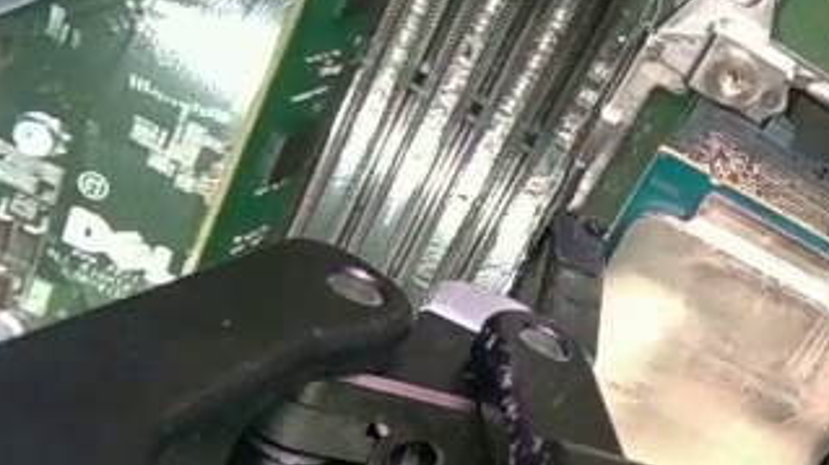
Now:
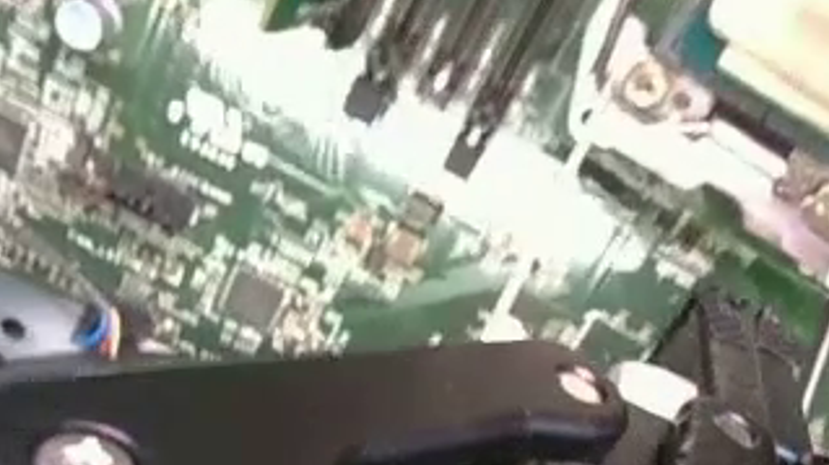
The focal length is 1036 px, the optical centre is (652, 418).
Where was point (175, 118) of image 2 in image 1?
hidden
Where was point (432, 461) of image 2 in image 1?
on the gripper
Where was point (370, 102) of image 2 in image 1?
hidden
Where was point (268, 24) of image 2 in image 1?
hidden
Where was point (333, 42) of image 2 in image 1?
hidden
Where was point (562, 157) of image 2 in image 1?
hidden
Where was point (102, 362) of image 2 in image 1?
out of view
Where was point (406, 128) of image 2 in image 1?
hidden
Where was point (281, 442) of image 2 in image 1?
on the gripper
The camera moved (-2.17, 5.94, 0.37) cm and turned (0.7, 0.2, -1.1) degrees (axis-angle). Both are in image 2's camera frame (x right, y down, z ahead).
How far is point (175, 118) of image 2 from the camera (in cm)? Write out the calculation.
In image 1: hidden, so can't triangulate
Estimated depth ~ 20.5 cm
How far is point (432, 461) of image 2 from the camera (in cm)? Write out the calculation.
In image 1: it moves with the camera, so can't triangulate
Estimated depth ~ 9.4 cm
